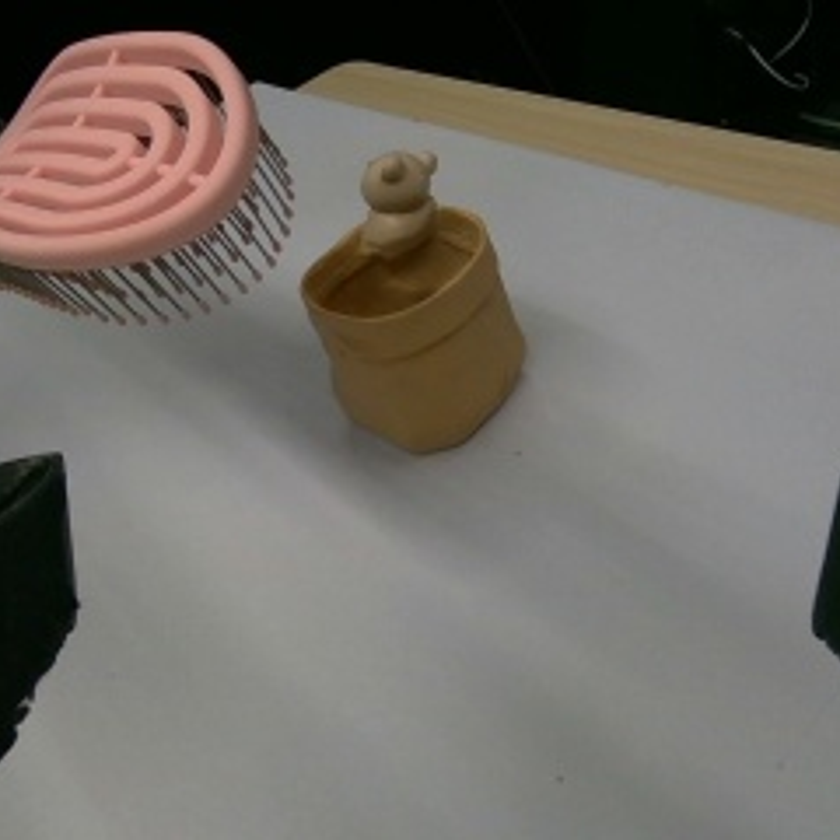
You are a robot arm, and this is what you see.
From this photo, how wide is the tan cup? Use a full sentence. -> The span of the tan cup from edge to edge is 2.8 in.
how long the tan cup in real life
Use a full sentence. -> Tip to tip, the tan cup measures about 4.6 in.
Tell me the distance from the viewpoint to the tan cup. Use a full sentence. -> The distance from the camera to the tan cup comes out to 10.8 in.
